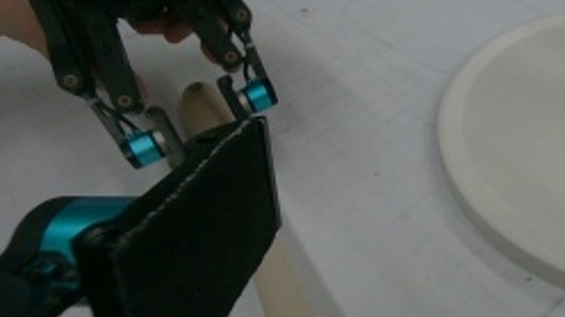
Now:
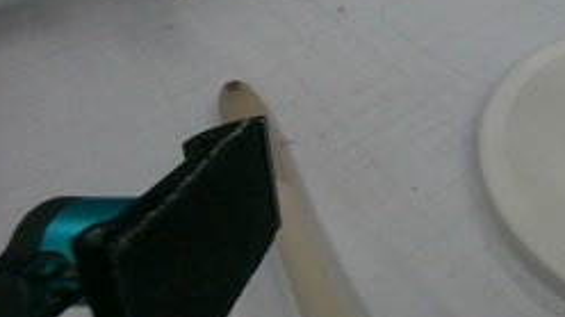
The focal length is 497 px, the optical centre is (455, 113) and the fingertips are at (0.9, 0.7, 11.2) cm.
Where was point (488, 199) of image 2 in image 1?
[448, 179]
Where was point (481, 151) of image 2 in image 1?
[441, 135]
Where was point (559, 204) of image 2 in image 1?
[516, 179]
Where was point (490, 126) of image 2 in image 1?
[449, 109]
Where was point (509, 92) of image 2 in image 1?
[468, 77]
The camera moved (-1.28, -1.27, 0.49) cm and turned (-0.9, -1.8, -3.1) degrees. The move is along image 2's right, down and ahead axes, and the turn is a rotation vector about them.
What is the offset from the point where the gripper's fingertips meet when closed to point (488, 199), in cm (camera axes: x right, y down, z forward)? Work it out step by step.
Match in image 1: (448, 179)
Lens distortion: small
With the camera's turn undone = (448, 179) rotated by (0.9, 1.8, 3.1) degrees = (460, 171)
Parallax in x = 460 - 488 = -28 px
Pixels from centre = 460 - 455 = 5 px
Depth = (focal length * move right - pixels from centre * move ahead) / parallax = (497 * (-1.28) - 5 * 0.49) / (-28) = (-636.16 - 2.45) / (-28) = -638.61 / (-28) = 22.8 cm
Right of the camera = (x - centre x) * depth / focal length = (488 - 455) * 22.8 / 497 = 1.5 cm
Down from the camera = (y - centre y) * depth / focal length = (199 - 113) * 22.8 / 497 = 3.9 cm
Offset = (right, down, depth) - fingertips = (1.5, 3.9, 22.8) - (0.9, 0.7, 11.2) = (0.6, 3.2, 11.6) cm
Would the fingertips close on that exact spot? no
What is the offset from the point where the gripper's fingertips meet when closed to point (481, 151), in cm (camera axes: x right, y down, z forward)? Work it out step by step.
Match in image 1: (441, 135)
Lens distortion: small
With the camera's turn undone = (441, 135) rotated by (0.9, 1.8, 3.1) degrees = (456, 127)
Parallax in x = 456 - 481 = -25 px
Pixels from centre = 456 - 455 = 1 px
Depth = (focal length * move right - pixels from centre * move ahead) / parallax = (497 * (-1.28) - 1 * 0.49) / (-25) = (-636.16 - 0.49) / (-25) = -636.65 / (-25) = 25.5 cm
Right of the camera = (x - centre x) * depth / focal length = (481 - 455) * 25.5 / 497 = 1.3 cm
Down from the camera = (y - centre y) * depth / focal length = (151 - 113) * 25.5 / 497 = 1.9 cm
Offset = (right, down, depth) - fingertips = (1.3, 1.9, 25.5) - (0.9, 0.7, 11.2) = (0.4, 1.2, 14.3) cm
Would the fingertips close on that exact spot? no
